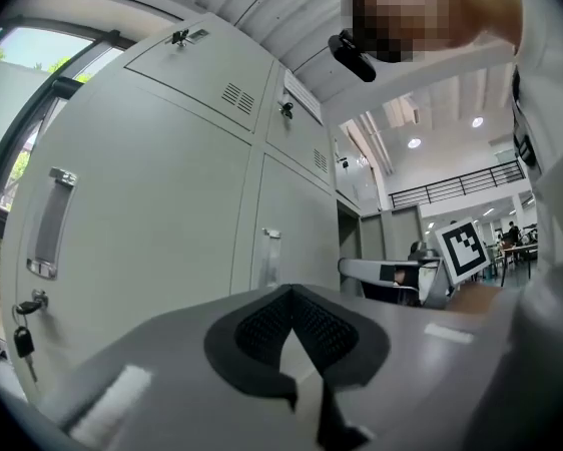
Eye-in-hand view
Q: Give an estimate of the distance between the spot at pixel (263, 196) and the spot at pixel (298, 120). Measure in centimetres. Number only.
A: 29.5
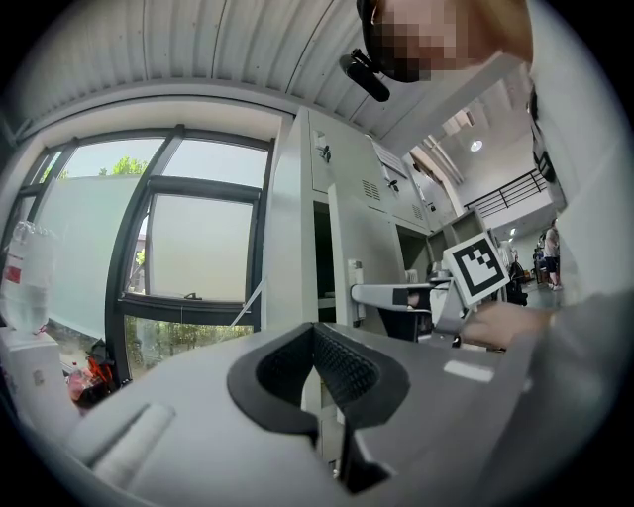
Q: Give an estimate of the distance between the spot at pixel (388, 139) and the spot at pixel (392, 220). Measure in centimetres. Number only.
A: 171.8
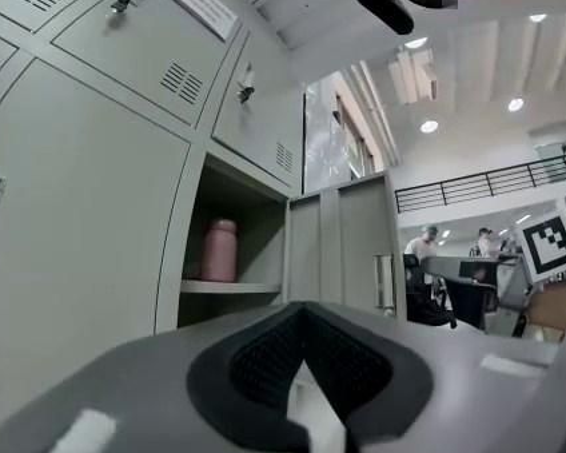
Q: Give an estimate of the distance between the spot at pixel (359, 134) and the spot at pixel (140, 179). Measure in centimetres. Number only.
A: 555.2
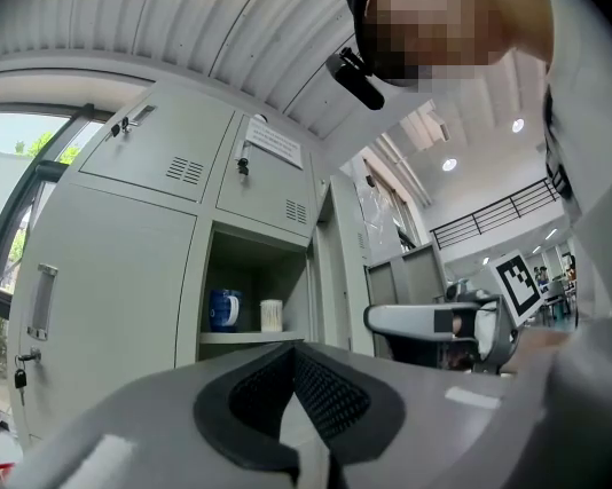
Q: Give an estimate of the distance between the spot at pixel (274, 176) and the spot at pixel (272, 101). Measure in centimetres. Number only.
A: 139.0
